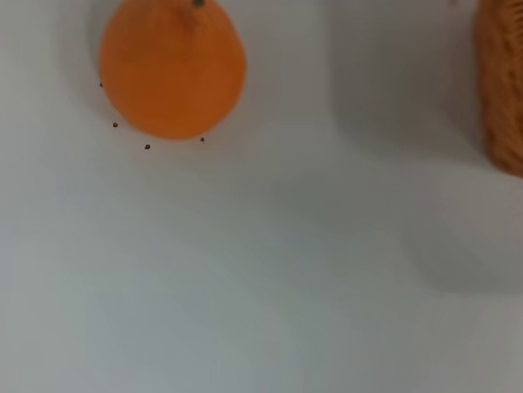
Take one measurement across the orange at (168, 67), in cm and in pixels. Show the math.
Actual size ≈ 8.9 cm
Edges: (98, 67), (246, 67)
Apparent size = 246 - 98 = 148 px
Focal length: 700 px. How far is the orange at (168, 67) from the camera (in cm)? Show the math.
Distance = focal length × actual size / apparent size = 700 × 8.9 / 148 = 42.1 cm
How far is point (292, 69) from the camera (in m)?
0.447
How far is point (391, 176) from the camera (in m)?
0.438
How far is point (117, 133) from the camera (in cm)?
43.2
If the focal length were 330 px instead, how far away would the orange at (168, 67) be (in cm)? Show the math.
Distance = focal length × actual size / apparent size = 330 × 8.9 / 148 = 19.8 cm
